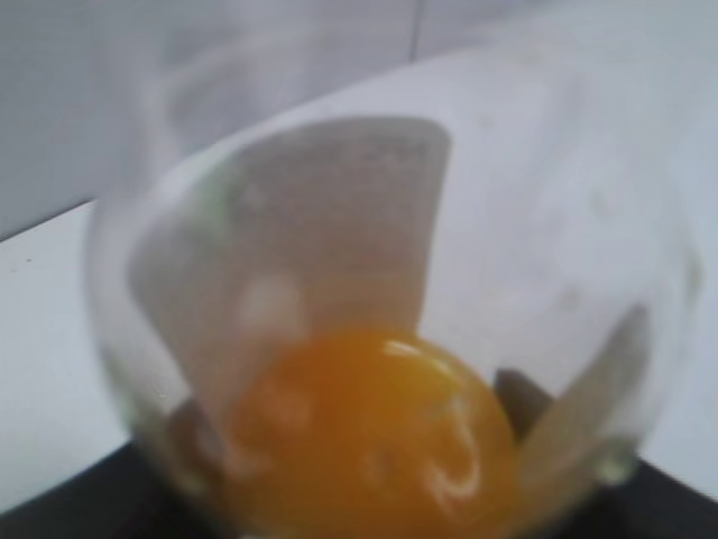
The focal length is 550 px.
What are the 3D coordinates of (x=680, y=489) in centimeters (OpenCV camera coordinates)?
(4.1, 3.1, 7.2)

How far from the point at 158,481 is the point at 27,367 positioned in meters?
0.153

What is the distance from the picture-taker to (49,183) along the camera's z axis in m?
0.259

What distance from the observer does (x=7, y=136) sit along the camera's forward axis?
24.8cm

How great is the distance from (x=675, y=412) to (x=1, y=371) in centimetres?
23.9

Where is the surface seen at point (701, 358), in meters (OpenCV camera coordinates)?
(0.130, 0.040, 0.213)

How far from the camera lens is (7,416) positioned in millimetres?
185

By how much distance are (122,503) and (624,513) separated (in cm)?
6.0

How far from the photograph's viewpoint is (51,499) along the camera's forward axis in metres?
0.070

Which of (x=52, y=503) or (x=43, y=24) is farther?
(x=43, y=24)

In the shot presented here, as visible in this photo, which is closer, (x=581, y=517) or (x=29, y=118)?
(x=581, y=517)

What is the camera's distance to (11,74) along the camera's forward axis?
9.24 inches

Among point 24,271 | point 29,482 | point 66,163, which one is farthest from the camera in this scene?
point 66,163

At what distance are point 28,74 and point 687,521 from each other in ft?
0.898

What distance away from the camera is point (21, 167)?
254 mm

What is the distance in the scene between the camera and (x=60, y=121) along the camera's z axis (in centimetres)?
25.5

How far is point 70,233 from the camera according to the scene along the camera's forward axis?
0.775 ft

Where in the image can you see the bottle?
[381,427]
